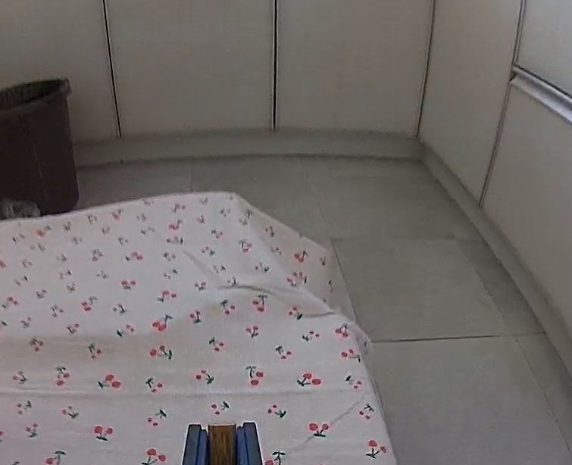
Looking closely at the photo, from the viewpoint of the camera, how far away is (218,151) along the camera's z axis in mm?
1244

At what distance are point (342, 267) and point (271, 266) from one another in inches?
18.70

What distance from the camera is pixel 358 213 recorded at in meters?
1.069

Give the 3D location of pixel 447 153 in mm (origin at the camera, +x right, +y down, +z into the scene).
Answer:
(401, -208, 1109)

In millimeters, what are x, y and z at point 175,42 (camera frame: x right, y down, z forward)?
(-250, -473, 1056)

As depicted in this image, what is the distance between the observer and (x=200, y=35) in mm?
1053

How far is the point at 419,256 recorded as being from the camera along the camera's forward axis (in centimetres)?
94.3

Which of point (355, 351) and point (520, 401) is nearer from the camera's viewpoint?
point (355, 351)

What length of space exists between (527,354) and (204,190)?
80.1 centimetres

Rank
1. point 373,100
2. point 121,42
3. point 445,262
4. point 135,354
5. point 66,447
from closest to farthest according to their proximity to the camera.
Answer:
point 66,447
point 135,354
point 445,262
point 121,42
point 373,100

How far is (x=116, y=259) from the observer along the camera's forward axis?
0.439 meters

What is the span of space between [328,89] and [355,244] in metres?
0.453

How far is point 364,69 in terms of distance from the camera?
3.791 ft

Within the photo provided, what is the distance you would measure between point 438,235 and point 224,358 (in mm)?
779

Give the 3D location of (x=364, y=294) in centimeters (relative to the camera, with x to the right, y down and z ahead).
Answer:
(14.3, 10.8, 83.1)

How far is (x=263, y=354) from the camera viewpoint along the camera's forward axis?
0.355m

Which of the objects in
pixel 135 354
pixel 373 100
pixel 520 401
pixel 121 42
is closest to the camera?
pixel 135 354

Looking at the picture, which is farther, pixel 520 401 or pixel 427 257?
pixel 427 257

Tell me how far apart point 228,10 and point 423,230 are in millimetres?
680

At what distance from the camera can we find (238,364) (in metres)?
0.344

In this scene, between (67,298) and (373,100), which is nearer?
(67,298)

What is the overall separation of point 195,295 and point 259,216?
0.531 feet

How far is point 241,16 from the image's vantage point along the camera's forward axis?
1042 mm
